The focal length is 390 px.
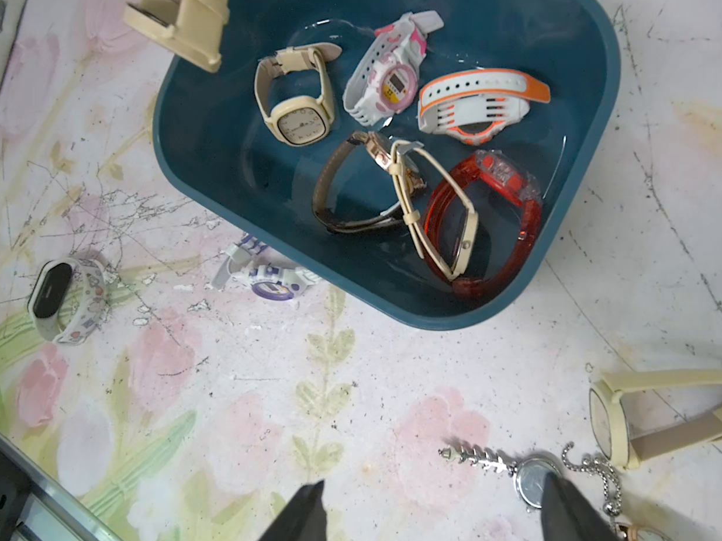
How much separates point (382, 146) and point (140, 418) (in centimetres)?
26.6

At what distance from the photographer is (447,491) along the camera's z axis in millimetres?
222

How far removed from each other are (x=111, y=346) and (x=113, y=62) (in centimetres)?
23.4

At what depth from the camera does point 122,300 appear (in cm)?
35.5

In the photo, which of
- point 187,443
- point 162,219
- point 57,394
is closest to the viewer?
point 187,443

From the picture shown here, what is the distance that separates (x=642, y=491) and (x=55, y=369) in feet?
1.448

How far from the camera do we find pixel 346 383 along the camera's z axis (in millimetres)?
260

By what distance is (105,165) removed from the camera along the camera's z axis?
38.5 cm

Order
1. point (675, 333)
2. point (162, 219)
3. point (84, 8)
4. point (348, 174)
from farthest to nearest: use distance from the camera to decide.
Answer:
point (84, 8) → point (162, 219) → point (348, 174) → point (675, 333)

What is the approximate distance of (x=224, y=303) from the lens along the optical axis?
0.311m

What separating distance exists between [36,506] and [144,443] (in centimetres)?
11.9

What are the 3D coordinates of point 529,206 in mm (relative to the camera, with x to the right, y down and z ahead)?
(87, -31, 191)

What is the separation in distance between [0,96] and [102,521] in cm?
39.4

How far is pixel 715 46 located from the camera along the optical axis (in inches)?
7.42

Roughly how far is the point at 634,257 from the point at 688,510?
0.123 meters

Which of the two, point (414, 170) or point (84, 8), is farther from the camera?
point (84, 8)

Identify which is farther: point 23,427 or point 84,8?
point 84,8

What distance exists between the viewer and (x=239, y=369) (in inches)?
11.69

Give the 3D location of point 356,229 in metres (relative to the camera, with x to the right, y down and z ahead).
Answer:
(0.000, -0.023, 0.249)

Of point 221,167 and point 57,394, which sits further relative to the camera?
point 57,394

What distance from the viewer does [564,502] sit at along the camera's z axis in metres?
0.076

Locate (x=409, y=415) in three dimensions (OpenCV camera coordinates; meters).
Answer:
(0.031, 0.083, 0.238)

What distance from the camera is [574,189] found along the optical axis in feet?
0.502
